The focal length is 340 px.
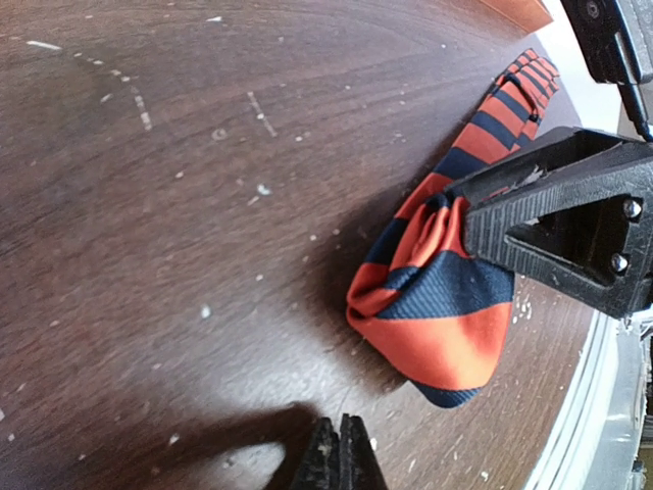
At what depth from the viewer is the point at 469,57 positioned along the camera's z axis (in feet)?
0.71

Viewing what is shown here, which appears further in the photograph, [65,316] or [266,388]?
[266,388]

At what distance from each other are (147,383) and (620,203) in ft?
0.51

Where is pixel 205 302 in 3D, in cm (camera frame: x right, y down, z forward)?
(-3.4, 1.2, 8.4)

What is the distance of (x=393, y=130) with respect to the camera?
141 mm

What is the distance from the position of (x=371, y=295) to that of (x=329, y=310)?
17 millimetres

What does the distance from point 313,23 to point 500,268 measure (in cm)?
12.7

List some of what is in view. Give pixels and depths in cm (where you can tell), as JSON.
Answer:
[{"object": "grainy wooden table", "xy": [153, 255], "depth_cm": 7.8}, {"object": "striped tie", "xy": [439, 306]}]

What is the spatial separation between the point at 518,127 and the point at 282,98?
184 millimetres

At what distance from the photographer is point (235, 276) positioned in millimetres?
90

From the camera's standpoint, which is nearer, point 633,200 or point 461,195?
point 633,200

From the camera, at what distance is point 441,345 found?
0.305ft

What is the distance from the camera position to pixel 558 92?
0.41 metres

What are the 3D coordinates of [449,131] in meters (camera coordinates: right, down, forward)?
(0.061, -0.066, 0.169)

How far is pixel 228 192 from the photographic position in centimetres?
9.3

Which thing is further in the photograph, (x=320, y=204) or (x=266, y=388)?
(x=320, y=204)

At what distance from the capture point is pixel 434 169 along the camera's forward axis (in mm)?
146

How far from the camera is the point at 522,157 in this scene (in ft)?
0.41
